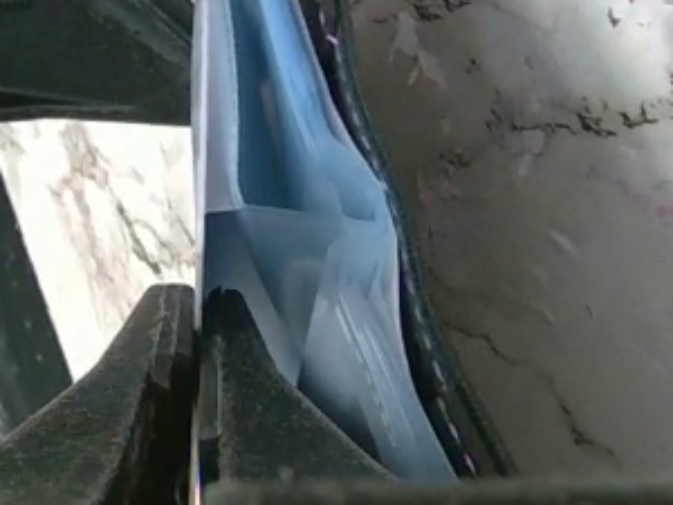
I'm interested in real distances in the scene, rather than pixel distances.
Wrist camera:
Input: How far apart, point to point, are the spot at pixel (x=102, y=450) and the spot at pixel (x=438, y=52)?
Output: 10.6 centimeters
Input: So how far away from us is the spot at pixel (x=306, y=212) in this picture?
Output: 13.0 centimeters
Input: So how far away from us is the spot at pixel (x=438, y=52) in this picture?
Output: 16.8 centimeters
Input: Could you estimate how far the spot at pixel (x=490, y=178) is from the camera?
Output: 16.1 centimeters
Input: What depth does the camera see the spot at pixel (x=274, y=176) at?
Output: 13.3 centimeters
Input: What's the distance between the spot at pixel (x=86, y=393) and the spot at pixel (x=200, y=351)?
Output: 1.9 centimeters
